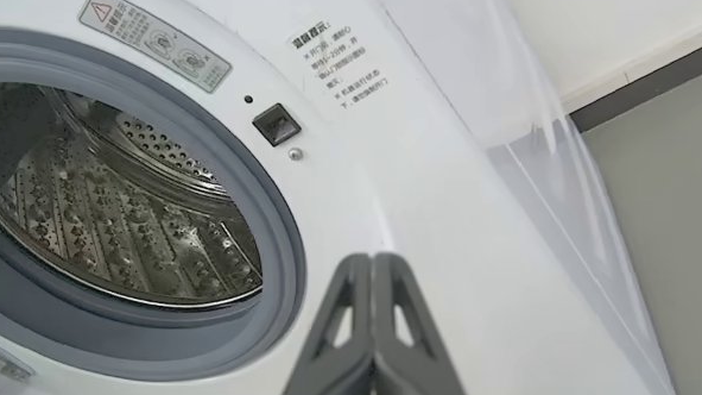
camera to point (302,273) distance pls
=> 43.7 cm
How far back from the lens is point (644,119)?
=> 91.5 cm
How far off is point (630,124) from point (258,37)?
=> 79.7 cm
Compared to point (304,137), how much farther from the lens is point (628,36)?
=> 51.9 cm
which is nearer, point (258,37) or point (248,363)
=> Point (258,37)
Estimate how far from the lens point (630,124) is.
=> 93.0 cm
